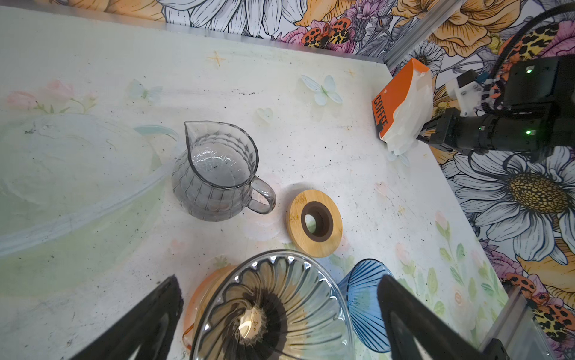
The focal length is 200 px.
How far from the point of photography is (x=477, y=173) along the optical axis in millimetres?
584

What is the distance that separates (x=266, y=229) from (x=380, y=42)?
0.674 m

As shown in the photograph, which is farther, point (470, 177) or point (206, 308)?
point (470, 177)

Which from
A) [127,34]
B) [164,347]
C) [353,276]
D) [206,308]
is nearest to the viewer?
[164,347]

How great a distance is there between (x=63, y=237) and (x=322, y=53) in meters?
0.629

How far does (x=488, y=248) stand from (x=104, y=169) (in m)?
0.918

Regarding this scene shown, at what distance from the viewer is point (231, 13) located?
0.420 metres

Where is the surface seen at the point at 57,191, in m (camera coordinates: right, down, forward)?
(-0.251, 0.020, 0.227)

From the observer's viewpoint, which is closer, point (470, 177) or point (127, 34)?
point (127, 34)

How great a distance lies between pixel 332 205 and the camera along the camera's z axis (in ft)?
1.137

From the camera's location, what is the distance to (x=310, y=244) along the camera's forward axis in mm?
306

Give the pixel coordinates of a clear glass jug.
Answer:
[218,174]

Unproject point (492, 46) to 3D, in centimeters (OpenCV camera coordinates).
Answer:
(54.6, -30.3, 51.9)

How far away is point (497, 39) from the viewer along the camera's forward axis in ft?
1.676

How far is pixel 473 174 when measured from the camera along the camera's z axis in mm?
592

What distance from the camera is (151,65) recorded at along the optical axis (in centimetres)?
32.9

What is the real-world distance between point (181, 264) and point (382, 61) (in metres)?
0.839

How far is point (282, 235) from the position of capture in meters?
0.320
